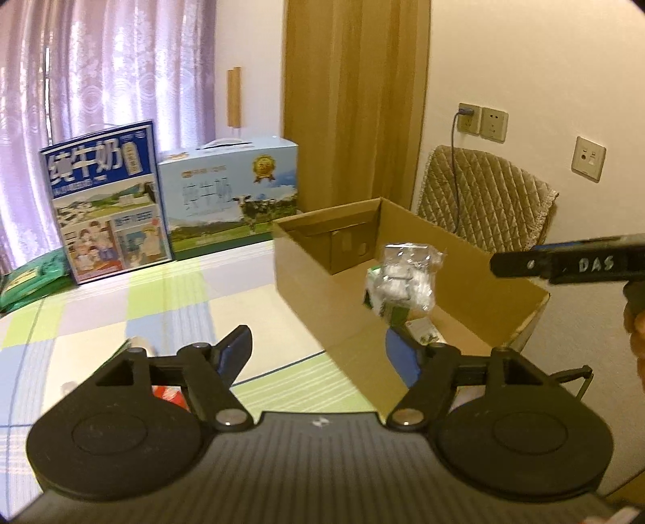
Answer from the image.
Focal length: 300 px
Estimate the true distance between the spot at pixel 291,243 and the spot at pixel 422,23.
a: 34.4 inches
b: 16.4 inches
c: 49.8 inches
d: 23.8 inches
a
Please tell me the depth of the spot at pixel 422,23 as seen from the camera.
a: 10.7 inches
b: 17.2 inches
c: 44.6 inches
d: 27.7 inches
d
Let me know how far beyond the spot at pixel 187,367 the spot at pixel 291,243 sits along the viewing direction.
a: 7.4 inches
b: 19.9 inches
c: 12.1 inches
c
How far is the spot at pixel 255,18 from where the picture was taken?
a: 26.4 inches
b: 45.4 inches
a
